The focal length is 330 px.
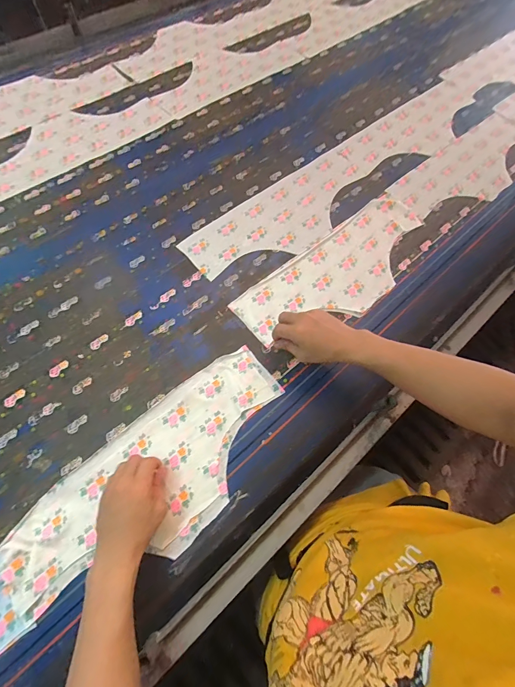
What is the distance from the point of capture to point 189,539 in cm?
47.3

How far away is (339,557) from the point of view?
0.40 m

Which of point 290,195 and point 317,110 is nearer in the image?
point 290,195

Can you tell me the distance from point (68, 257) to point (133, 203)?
18.3 centimetres

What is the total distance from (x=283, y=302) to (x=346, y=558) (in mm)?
413

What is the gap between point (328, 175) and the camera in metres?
0.77

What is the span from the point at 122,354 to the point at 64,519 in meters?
0.26

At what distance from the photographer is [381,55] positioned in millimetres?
960

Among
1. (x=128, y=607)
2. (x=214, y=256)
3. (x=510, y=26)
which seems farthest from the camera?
(x=510, y=26)

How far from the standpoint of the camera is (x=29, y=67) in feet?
2.88

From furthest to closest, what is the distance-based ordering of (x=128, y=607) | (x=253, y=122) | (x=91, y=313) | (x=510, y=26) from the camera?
1. (x=510, y=26)
2. (x=253, y=122)
3. (x=91, y=313)
4. (x=128, y=607)

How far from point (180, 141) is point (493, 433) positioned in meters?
0.86

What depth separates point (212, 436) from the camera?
524 millimetres

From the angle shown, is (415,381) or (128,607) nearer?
(128,607)

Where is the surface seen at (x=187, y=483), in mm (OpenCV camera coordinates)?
(-106, 213, 498)

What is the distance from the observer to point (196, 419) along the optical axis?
0.53m

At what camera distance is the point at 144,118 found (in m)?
0.81

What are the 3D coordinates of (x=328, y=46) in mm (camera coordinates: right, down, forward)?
(215, -902, 989)

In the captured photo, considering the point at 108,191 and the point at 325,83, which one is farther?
the point at 325,83

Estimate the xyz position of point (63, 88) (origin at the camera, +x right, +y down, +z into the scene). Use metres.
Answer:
(-0.500, -0.660, 0.842)

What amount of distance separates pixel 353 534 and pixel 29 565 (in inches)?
17.15

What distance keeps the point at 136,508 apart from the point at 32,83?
1075 millimetres

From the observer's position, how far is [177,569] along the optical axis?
0.47 metres
